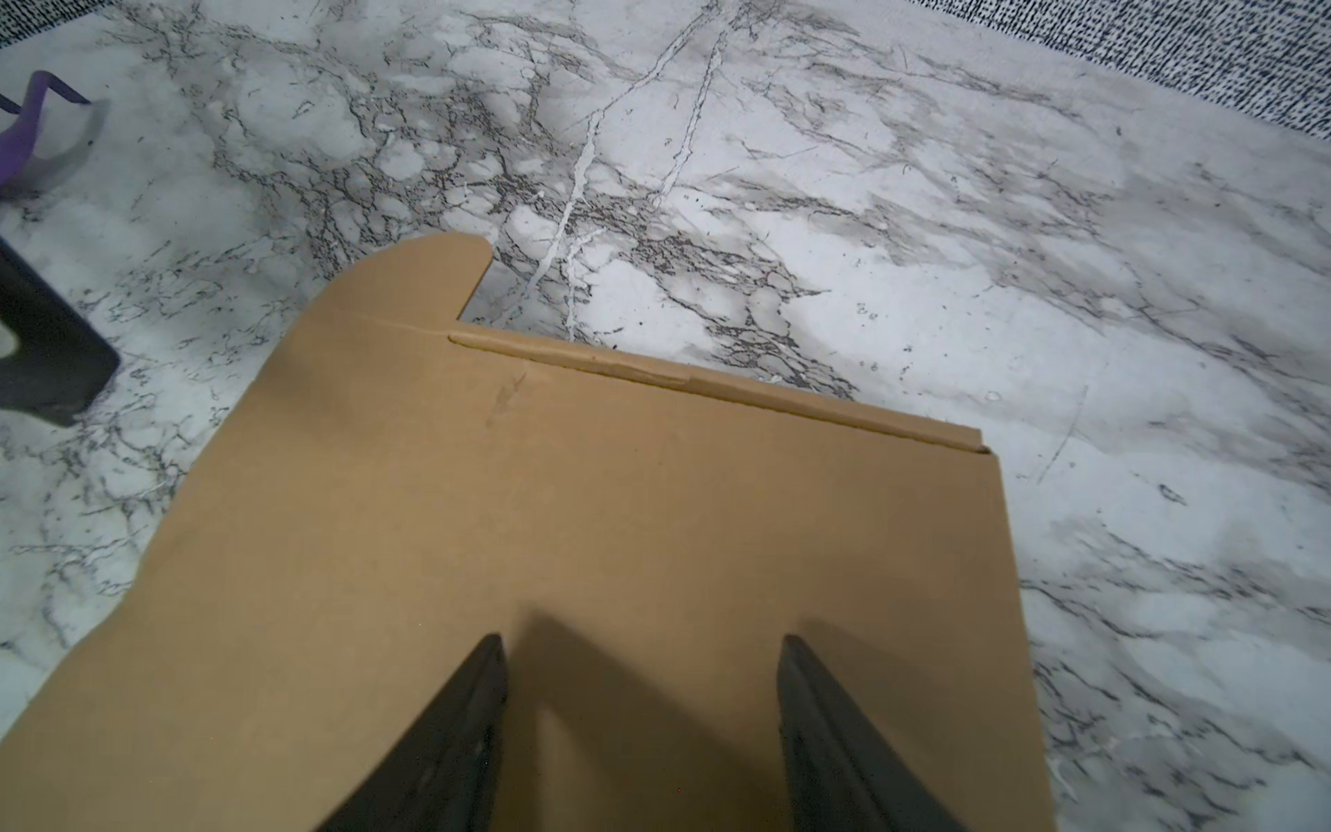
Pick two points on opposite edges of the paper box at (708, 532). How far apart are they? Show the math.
Actual size ≈ 19.9 cm
Opposite edges: (157, 532), (1009, 532)
Size in the image = 1009 - 157 = 852 px
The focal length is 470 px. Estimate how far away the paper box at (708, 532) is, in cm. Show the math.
Depth = focal length * actual size / size in the image = 470 * 19.9 / 852 = 11.0 cm
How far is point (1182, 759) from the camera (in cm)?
13.4
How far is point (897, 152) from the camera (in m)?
0.261
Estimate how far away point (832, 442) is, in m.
0.123
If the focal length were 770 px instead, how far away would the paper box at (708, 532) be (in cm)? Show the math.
Depth = focal length * actual size / size in the image = 770 * 19.9 / 852 = 18.0 cm
